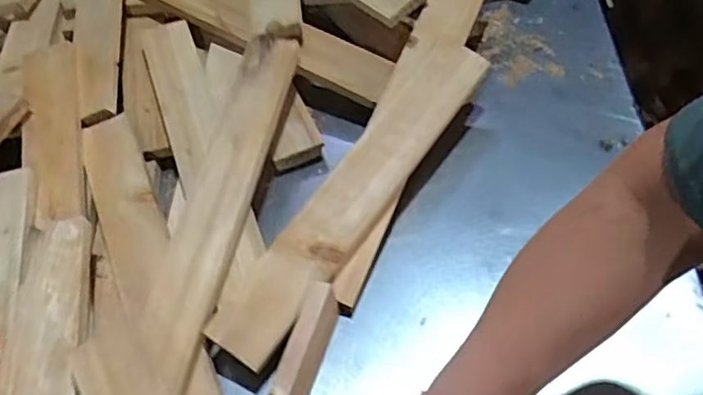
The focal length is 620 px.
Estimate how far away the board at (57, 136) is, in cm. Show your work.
Edges: (47, 47), (56, 219)
Real span ≈ 22.5 cm
Span in pixels = sqrt((56 - 47)^2 + (219 - 47)^2) = 172 px
Distance from the camera = focal length * real span / span in pixels = 620 * 22.5 / 172 = 81.1 cm
